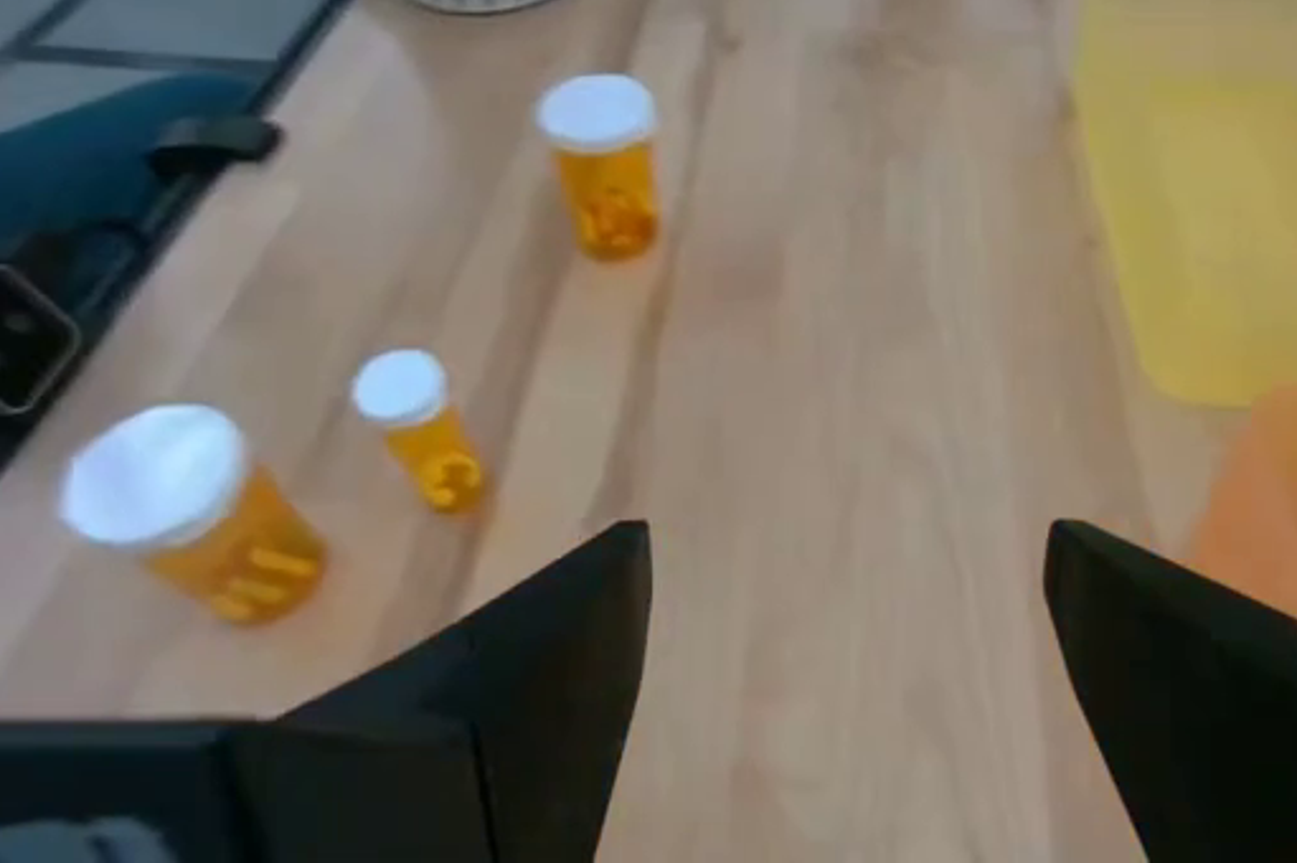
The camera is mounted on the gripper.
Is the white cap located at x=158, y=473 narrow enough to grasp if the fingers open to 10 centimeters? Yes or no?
yes
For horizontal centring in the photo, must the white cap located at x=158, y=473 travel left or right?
right
